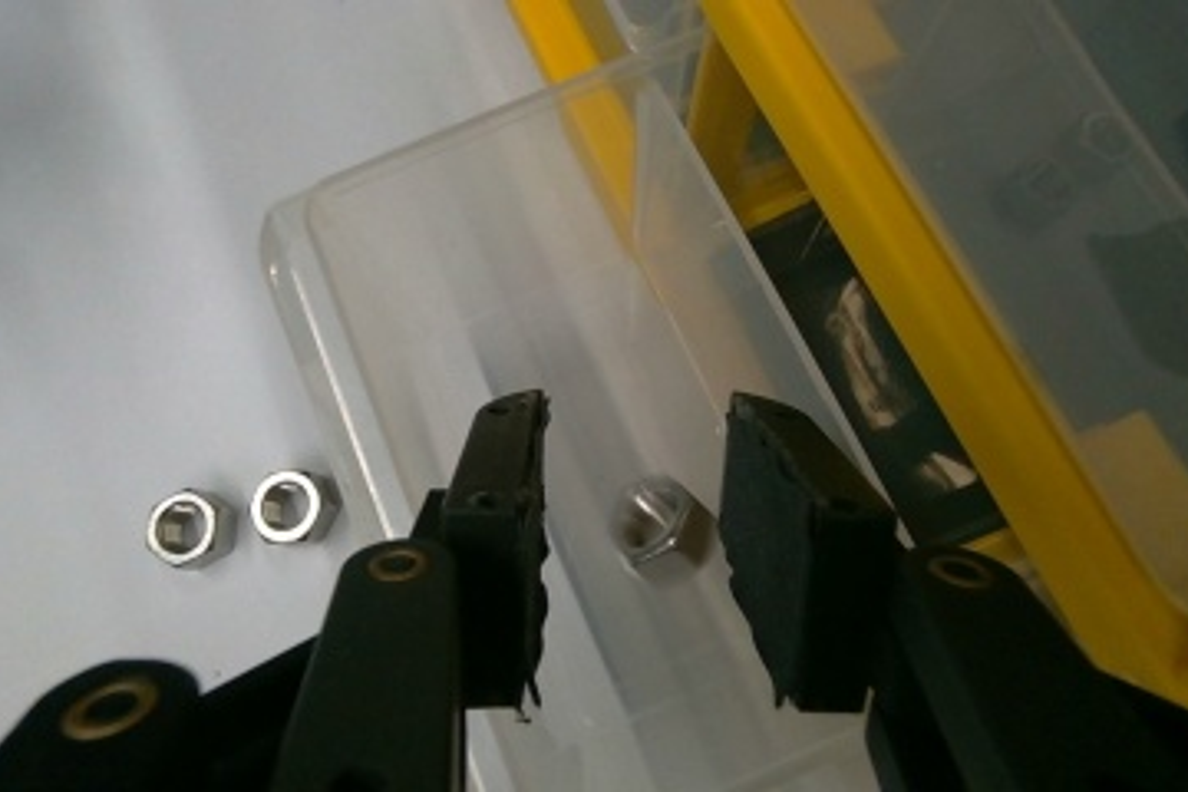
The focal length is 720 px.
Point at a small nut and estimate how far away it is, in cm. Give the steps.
Position in the image: (193, 519)
Edge pixels: (150, 528), (232, 528)
Size in pixels = 232 − 150 = 82 px
Physical size ≈ 2.4 cm
Distance from the camera = focal length × physical size / size in pixels = 720 × 2.4 / 82 = 21.1 cm
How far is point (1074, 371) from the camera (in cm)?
10.3
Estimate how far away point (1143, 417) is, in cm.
10.2
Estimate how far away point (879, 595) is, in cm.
7.1
